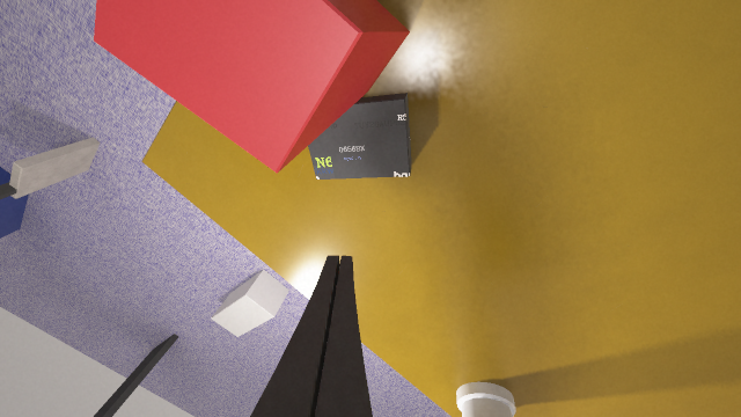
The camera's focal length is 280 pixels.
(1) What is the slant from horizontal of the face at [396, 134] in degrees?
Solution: 0 degrees
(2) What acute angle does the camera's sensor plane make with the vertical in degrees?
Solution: 56 degrees
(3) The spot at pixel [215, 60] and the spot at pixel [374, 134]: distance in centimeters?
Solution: 17 cm
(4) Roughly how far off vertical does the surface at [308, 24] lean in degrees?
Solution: 90 degrees
